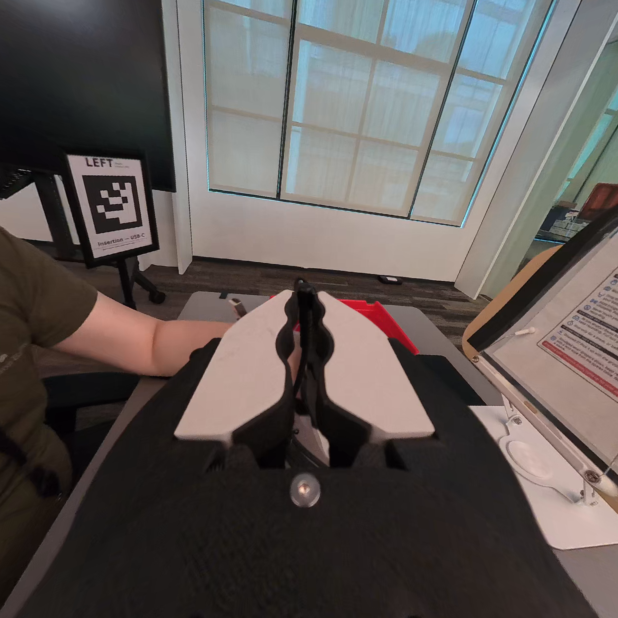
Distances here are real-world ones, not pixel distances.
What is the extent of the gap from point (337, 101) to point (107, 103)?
2.101m

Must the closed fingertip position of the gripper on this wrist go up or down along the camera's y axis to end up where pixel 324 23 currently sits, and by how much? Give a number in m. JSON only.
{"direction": "up", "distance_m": 2.423}

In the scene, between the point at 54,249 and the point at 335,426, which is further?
the point at 54,249

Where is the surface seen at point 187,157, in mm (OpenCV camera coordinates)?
(-1150, -1430, 2454)

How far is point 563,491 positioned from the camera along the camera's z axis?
1.316ft

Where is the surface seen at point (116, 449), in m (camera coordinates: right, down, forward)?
(-0.045, 0.033, 0.061)

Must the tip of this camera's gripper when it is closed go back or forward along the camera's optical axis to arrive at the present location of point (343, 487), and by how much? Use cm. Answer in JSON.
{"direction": "back", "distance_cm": 9.4}

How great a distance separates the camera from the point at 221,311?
72.4 cm

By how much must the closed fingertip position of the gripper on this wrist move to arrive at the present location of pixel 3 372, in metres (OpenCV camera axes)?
(-0.384, 0.087, 0.183)

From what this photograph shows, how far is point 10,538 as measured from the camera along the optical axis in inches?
11.93

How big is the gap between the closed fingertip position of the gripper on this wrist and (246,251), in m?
2.979

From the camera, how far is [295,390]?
203 millimetres

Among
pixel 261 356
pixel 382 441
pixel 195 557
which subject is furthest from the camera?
pixel 261 356

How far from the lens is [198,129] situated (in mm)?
2369

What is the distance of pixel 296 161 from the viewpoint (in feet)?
8.733

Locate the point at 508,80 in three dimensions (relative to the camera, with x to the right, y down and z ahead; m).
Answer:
(1.975, -2.268, 2.572)

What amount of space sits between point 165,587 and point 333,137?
123.49 inches

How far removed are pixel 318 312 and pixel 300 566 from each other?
0.089 m

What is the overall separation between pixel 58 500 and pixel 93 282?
2368mm

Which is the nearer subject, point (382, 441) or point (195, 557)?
point (195, 557)

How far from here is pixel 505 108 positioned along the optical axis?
2.687m

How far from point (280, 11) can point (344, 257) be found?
219.6 centimetres

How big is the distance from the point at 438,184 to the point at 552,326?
10.382 ft

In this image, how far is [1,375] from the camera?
0.325 metres

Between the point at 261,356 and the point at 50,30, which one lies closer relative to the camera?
the point at 261,356

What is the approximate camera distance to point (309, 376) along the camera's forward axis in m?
0.302

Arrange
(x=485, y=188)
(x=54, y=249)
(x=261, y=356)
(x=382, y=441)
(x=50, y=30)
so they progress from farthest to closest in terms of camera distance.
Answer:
1. (x=485, y=188)
2. (x=54, y=249)
3. (x=50, y=30)
4. (x=261, y=356)
5. (x=382, y=441)
